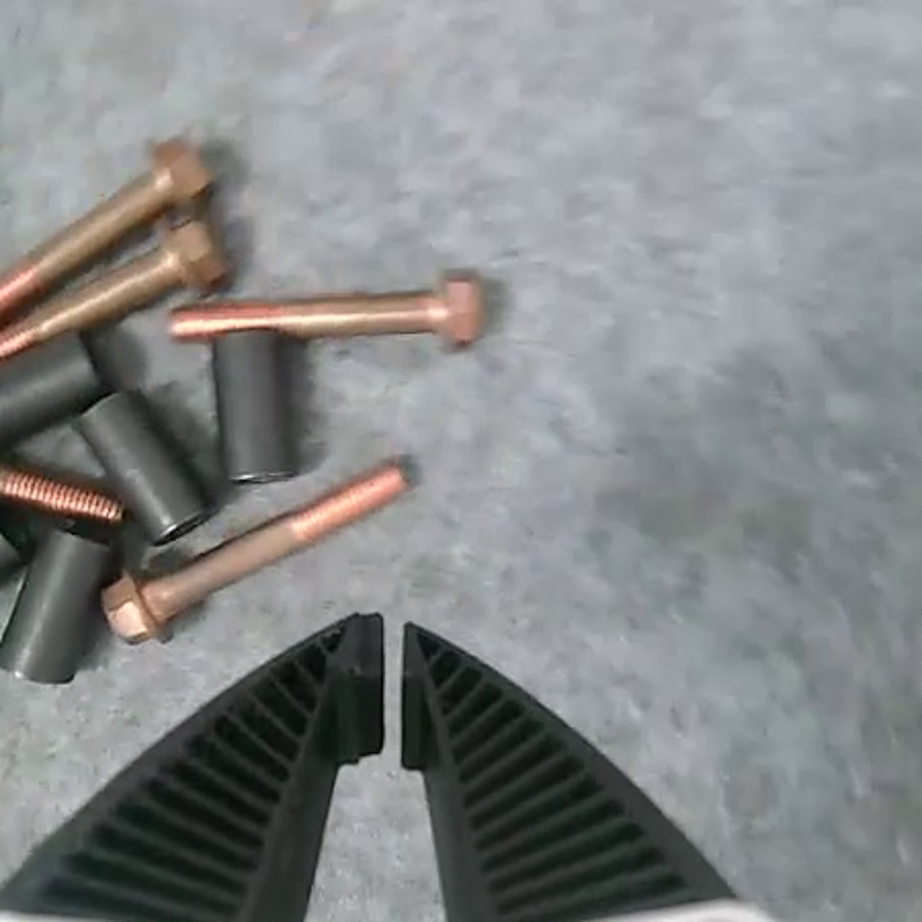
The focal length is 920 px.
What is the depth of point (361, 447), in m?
0.227
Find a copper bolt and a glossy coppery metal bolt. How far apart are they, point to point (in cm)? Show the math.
Copper bolt: at (179, 175), depth ≈ 21.5 cm
Glossy coppery metal bolt: at (138, 605), depth ≈ 20.8 cm
Offset across the image ≈ 9.9 cm
Depth offset = 21.5 − 20.8 = 0.7 cm
Total distance = √(offset across the image² + depth offset²) = √(9.9² + 0.7²) = 9.9 cm
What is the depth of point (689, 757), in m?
0.226
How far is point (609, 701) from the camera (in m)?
0.226
